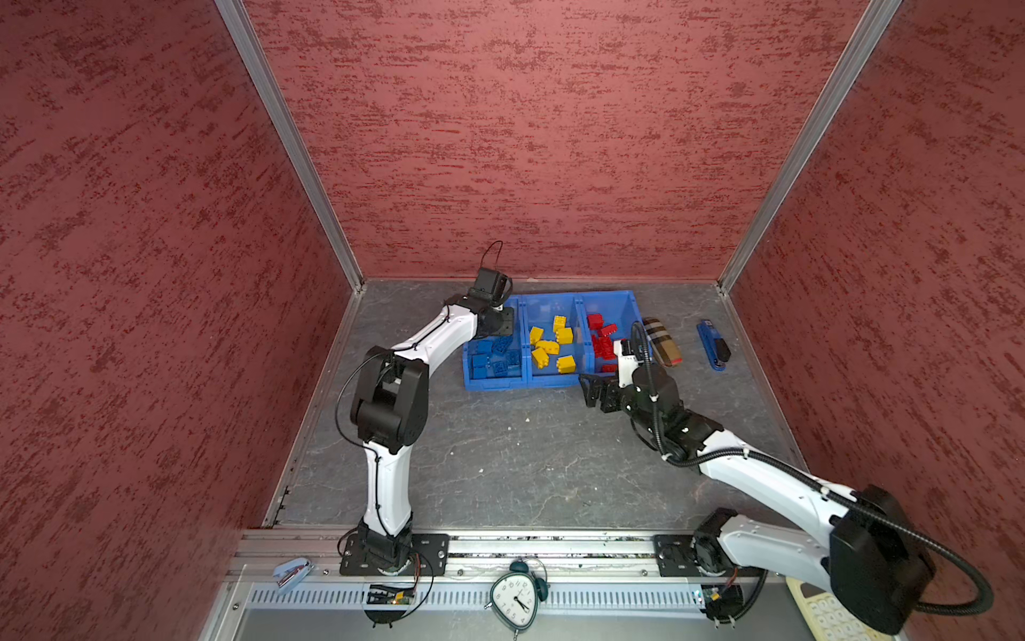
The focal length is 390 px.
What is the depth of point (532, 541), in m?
0.787
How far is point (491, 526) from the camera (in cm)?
80.1
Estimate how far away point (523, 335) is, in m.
0.975
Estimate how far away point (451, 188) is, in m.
1.011
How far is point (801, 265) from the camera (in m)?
0.945
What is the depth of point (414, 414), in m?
0.545
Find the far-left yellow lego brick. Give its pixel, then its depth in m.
(550, 347), 1.052 m
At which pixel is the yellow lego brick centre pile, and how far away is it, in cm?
(564, 335), 106.5 cm
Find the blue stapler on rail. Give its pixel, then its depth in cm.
(286, 574), 72.8 cm
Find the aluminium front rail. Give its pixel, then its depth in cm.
(276, 572), 72.1 cm
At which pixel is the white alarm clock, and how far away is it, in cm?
(519, 586), 69.3 cm
